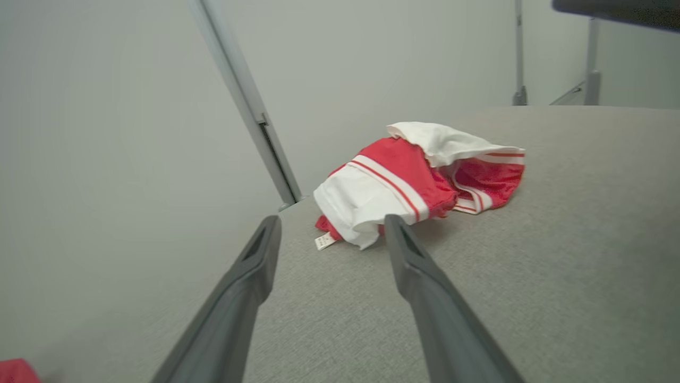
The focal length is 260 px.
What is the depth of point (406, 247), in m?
0.09
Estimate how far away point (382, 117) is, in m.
0.80
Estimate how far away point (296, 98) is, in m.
0.68
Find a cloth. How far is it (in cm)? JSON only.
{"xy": [433, 171], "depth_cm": 27.1}
